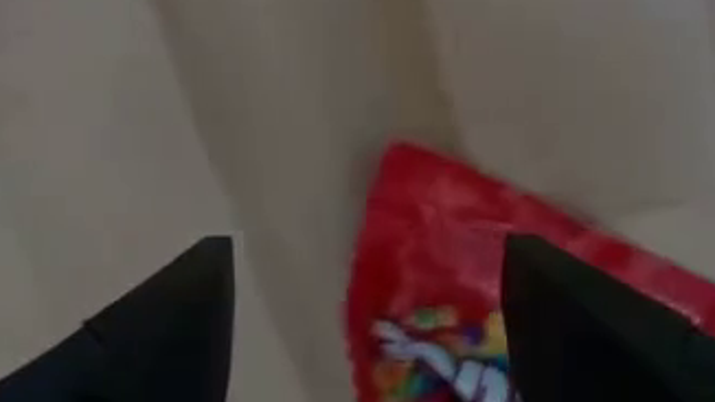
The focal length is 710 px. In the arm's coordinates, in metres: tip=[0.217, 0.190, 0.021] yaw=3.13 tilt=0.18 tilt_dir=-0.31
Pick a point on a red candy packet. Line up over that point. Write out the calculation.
Red candy packet: pixel (444, 266)
Going straight down, the gripper lands at: (365, 205)
Offset right in the picture ≈ 0.014 m
Offset up in the picture ≈ -0.010 m
Picture right, in the arm's axes = (cos(yaw), sin(yaw)) = (cos(3.13), sin(3.13)) = (-1.000, 0.012)
Picture up, in the arm's axes = (-sin(yaw), cos(yaw)) = (-0.012, -1.000)
Move = offset right × picture right + offset up × picture up = 0.014 × (-1.000, 0.012) + (-0.010) × (-0.012, -1.000) = (-0.014, 0.010) m
Goal = tip + move = (0.217, 0.190) + (-0.014, 0.010) = (0.203, 0.200) m
Length of the move = √((-0.014)² + 0.010²) = 0.017 m
Lined up before the move (within 0.02 m)? 0.017 < 0.02, so yes
